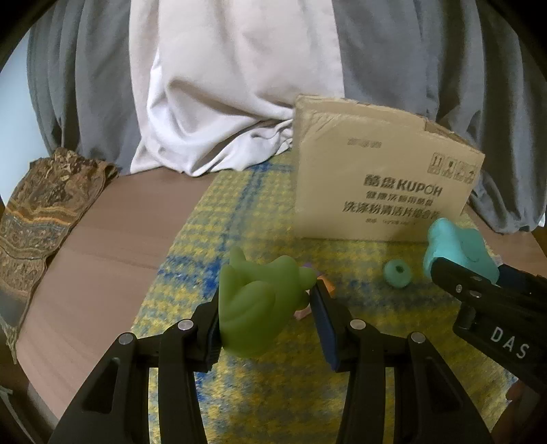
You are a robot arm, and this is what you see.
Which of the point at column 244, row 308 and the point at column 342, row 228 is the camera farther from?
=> Seen from the camera, of the point at column 244, row 308 and the point at column 342, row 228 the further one is the point at column 342, row 228.
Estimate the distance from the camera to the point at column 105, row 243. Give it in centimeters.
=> Along the camera's viewing axis, the point at column 105, row 243 is 26.5 cm out.
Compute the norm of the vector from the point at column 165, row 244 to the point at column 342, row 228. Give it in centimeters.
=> Measured in 3D, the distance from the point at column 165, row 244 to the point at column 342, row 228 is 22.8 cm.
